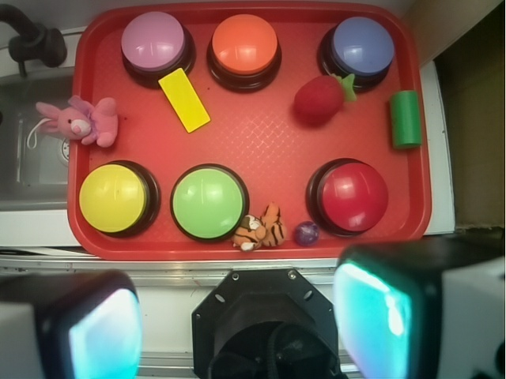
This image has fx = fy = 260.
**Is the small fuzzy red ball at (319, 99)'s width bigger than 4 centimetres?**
Yes.

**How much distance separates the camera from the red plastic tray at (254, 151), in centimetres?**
30.7 centimetres.

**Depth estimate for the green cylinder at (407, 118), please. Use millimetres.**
282 millimetres.

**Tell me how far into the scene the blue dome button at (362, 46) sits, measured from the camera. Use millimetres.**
277 millimetres.

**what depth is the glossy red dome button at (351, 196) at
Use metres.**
0.267 metres.

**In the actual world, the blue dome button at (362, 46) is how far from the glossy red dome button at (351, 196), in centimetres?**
16.7 centimetres.

